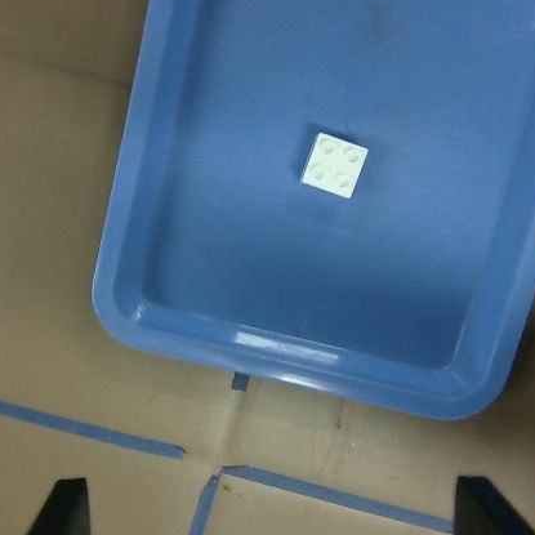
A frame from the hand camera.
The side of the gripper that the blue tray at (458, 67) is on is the right.
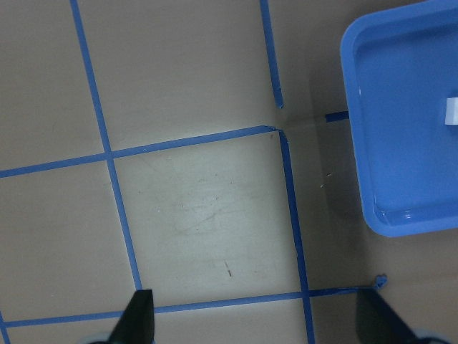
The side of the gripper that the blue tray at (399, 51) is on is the right.
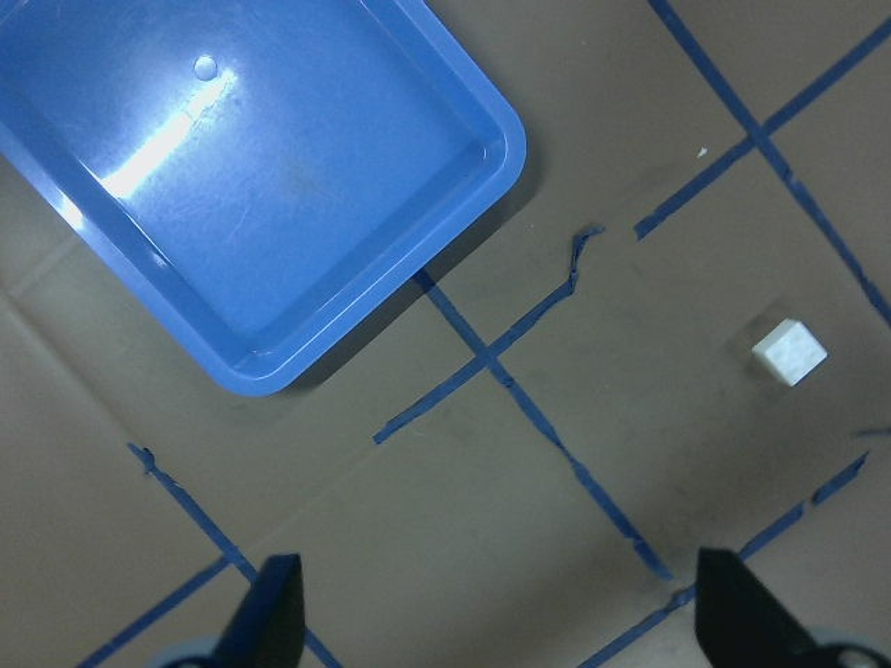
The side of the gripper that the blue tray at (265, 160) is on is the left.
